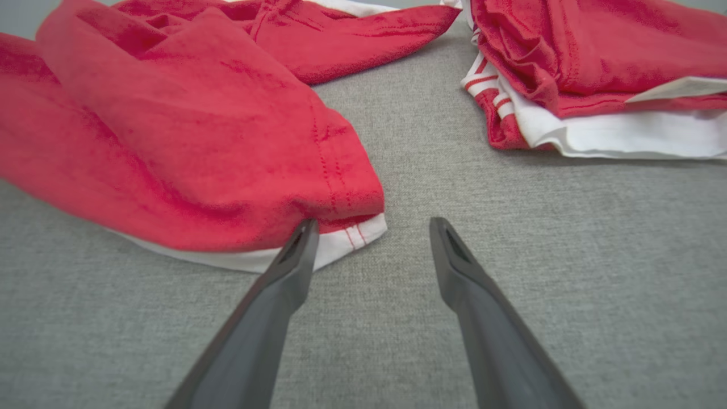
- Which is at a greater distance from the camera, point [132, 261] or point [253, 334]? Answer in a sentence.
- Looking at point [132, 261] and point [253, 334], the one further back is point [132, 261].
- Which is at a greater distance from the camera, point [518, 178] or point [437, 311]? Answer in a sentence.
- Looking at point [518, 178] and point [437, 311], the one further back is point [518, 178].
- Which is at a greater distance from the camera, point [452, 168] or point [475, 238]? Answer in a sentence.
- Looking at point [452, 168] and point [475, 238], the one further back is point [452, 168].
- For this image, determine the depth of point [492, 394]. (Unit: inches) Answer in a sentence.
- Seen from the camera, point [492, 394] lies at a depth of 2.3 in.
